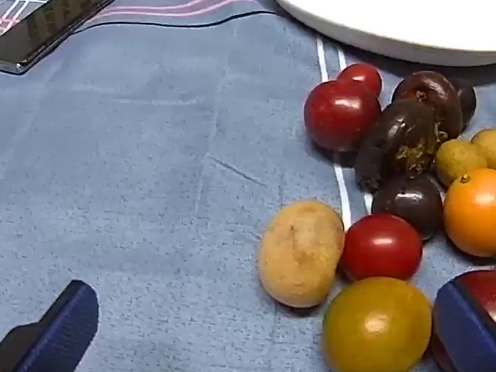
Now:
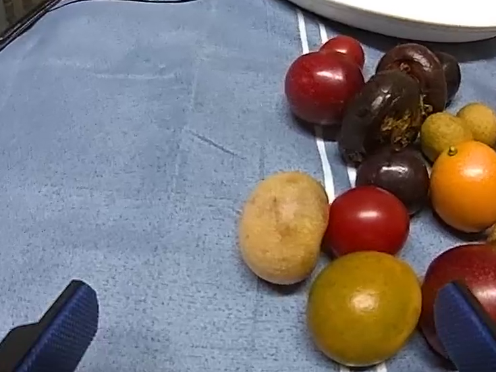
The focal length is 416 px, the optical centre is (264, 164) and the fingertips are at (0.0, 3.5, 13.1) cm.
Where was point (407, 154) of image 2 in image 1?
[422, 181]
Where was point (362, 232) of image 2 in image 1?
[377, 258]
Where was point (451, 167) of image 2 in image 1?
[464, 194]
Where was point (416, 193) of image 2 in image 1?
[429, 220]
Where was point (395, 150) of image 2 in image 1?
[409, 178]
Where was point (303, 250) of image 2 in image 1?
[319, 275]
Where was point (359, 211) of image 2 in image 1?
[374, 238]
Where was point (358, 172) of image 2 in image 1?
[374, 199]
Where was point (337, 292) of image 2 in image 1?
[351, 316]
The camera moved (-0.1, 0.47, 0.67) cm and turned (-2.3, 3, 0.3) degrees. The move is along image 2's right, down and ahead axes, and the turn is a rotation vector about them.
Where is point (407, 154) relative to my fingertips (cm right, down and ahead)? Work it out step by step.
Match in image 1: (422, 181)
Lens distortion: too large to triangulate
Estimated depth: about 16.9 cm
Right of the camera: about 6.1 cm
Down from the camera: about -0.4 cm
From the fingertips = (right, down, depth) - fingertips = (6.1, -0.4, 16.9) - (0.0, 3.5, 13.1) = (6.1, -3.9, 3.8) cm
Would closing now pinch that exact spot? no
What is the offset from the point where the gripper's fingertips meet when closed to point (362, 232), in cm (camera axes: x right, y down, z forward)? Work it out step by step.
Match in image 1: (377, 258)
Lens distortion: small
Corrected for the turn = (377, 258) rotated by (2.3, -3, -0.3) degrees = (354, 239)
Disparity in x = 354 - 362 = -8 px, too small to triangulate
Estimated depth: about 14.6 cm
Right of the camera: about 3.6 cm
Down from the camera: about 2.5 cm
From the fingertips = (right, down, depth) - fingertips = (3.6, 2.5, 14.6) - (0.0, 3.5, 13.1) = (3.6, -1.0, 1.5) cm
Would closing now pinch that exact spot? no
